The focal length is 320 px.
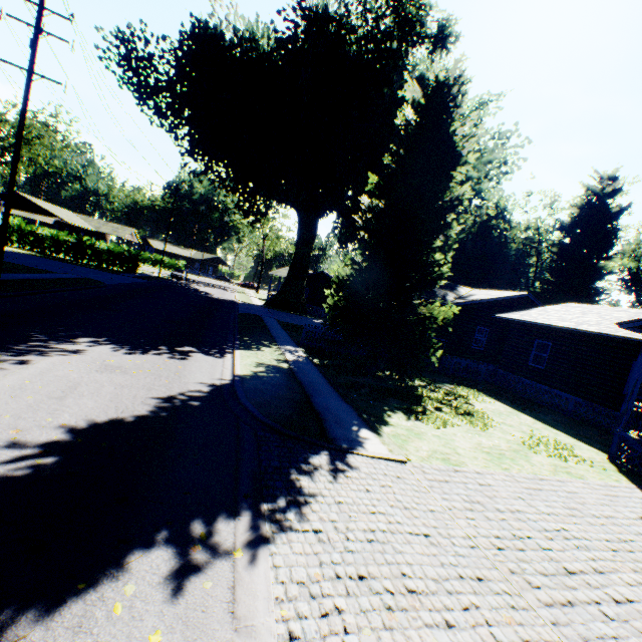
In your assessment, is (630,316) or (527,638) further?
(630,316)

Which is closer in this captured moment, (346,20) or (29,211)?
(346,20)

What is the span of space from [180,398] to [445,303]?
18395mm

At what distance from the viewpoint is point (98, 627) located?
2.56 meters

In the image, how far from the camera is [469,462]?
25.3 ft

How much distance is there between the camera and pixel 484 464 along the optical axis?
7785 millimetres

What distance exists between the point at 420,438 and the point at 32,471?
7742 mm

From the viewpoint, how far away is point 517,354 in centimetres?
2047

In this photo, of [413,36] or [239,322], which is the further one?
[413,36]

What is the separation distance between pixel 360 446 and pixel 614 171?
4771 centimetres

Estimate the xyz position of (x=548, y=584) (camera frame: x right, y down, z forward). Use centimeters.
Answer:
(305, 353, 430)

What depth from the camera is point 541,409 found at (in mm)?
16750

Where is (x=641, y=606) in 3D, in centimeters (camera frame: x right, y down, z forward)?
(432, 384, 432)

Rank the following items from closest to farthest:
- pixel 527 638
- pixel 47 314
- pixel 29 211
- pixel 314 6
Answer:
1. pixel 527 638
2. pixel 47 314
3. pixel 314 6
4. pixel 29 211

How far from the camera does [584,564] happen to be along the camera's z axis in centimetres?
492

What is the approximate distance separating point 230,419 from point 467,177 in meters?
35.7

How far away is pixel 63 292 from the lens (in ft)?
53.9

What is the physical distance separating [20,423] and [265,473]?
12.5ft

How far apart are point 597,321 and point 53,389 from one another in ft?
74.6

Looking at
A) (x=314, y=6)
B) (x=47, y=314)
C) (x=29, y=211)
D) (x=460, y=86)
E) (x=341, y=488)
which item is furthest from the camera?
(x=29, y=211)

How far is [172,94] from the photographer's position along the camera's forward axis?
30250 millimetres

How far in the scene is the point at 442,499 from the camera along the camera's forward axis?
18.9ft

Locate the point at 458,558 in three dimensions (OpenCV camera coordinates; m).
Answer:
(1.87, 3.21, 4.34)
